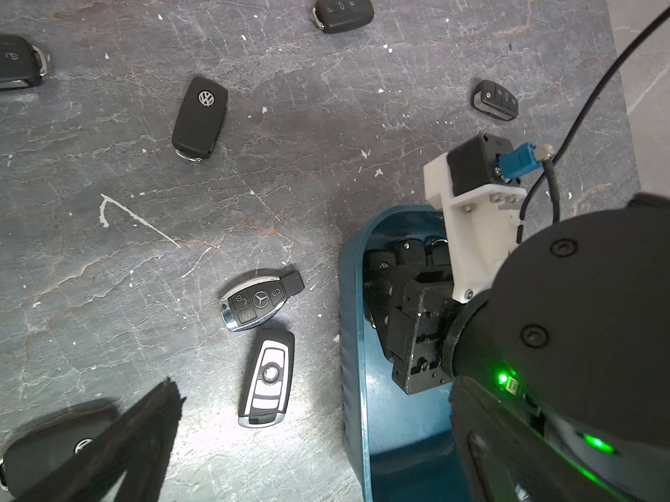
Q: Would the black key fob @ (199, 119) have to move rightward in the picture to reach its centre?
A: yes
Q: If you ran np.flipud on the photo, which side would the black key fob appear on, right or left?
A: left
Q: If the gripper was sweeping rightward in the camera view to line up with the car key @ (255, 298) and stopped now, which describes its error, stopped short or overshot?
A: overshot
